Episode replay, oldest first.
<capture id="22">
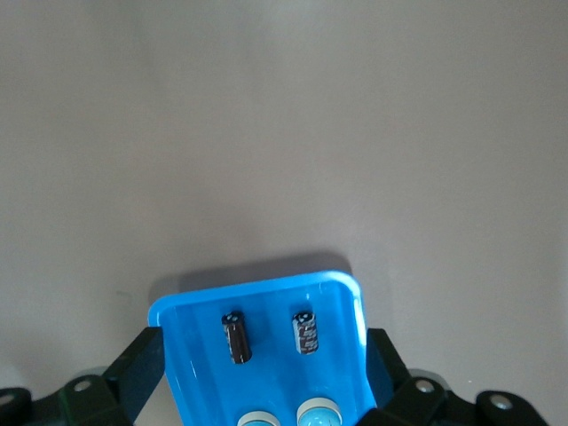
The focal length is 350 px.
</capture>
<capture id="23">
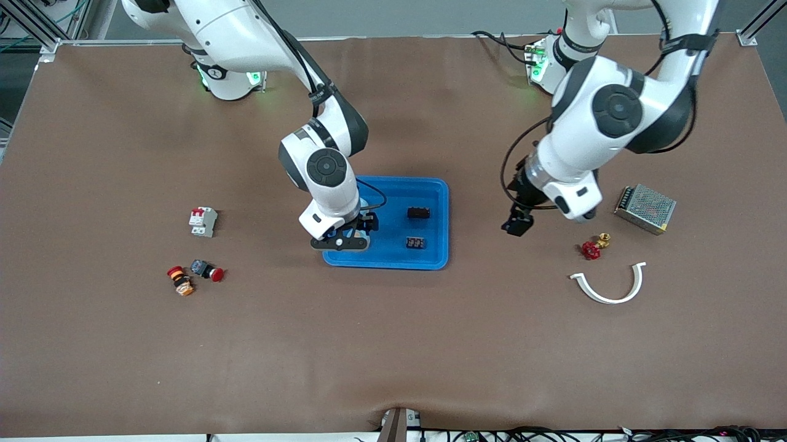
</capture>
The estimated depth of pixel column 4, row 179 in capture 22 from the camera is 398 millimeters.
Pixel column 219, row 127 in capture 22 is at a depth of 382 millimeters.
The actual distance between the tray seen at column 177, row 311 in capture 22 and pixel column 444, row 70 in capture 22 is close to 426 millimeters.
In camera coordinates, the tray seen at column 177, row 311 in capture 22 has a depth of 445 millimeters.
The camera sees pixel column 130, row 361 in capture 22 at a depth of 120 millimeters.
